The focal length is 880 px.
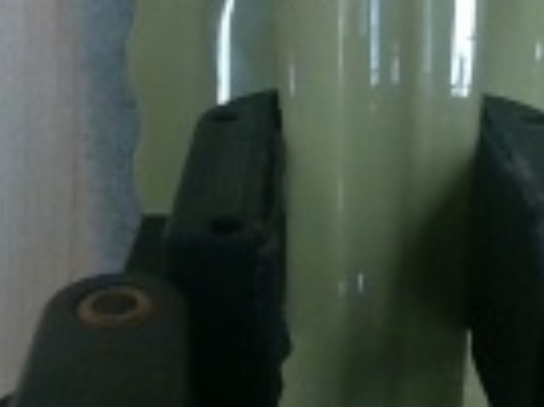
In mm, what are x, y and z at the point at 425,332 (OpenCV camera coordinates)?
(17, 14, 97)

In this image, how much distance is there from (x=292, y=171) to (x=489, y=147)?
21 millimetres

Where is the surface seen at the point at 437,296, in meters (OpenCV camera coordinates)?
(0.018, 0.010, 0.096)

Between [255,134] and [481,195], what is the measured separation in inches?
0.96

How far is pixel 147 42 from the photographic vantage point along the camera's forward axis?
0.353 feet

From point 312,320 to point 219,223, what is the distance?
0.070ft

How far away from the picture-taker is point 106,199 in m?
0.155

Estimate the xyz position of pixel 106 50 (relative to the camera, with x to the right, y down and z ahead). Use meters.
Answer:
(-0.023, -0.021, 0.121)

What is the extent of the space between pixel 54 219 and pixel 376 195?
0.273ft

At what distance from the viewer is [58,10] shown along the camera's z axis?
14.3 cm

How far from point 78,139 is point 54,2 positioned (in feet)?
0.078

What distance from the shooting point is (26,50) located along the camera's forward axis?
146 millimetres

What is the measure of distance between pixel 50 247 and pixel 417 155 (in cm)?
8.9

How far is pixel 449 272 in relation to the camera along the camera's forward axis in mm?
96

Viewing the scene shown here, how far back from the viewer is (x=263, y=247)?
3.06 inches

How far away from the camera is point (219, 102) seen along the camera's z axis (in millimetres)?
102

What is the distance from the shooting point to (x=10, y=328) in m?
0.166

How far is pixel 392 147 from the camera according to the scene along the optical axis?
3.52 inches
